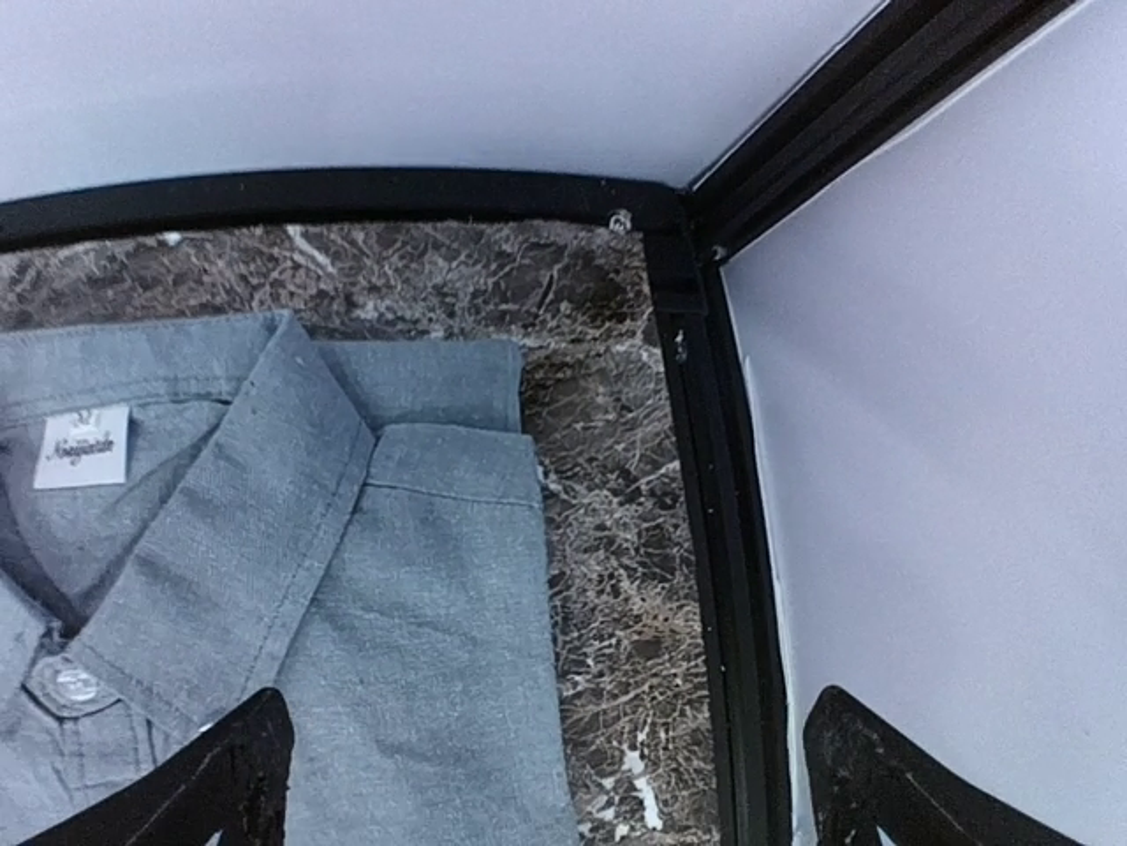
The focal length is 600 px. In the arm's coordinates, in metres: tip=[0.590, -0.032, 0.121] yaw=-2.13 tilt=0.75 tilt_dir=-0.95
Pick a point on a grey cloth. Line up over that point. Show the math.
Grey cloth: at (323, 529)
Spot straight below the gripper: (461, 662)
Gap right in the picture ≈ -0.040 m
Gap up in the picture ≈ 0.036 m
Picture right, in the arm's axes = (cos(yaw), sin(yaw)) = (cos(-2.13), sin(-2.13)) = (-0.531, -0.848)
Picture up, in the arm's axes = (-sin(yaw), cos(yaw)) = (0.848, -0.531)
Move = gap right * picture right + gap up * picture up = -0.040 * (-0.531, -0.848) + 0.036 * (0.848, -0.531) = (0.052, 0.015) m
Target = tip + move = (0.590, -0.032) + (0.052, 0.015) = (0.642, -0.017) m
Distance to move = sqrt(0.052^2 + 0.015^2) = 0.054 m
Lined up before moving (within 0.02 m)? 0.054 >= 0.02, so no
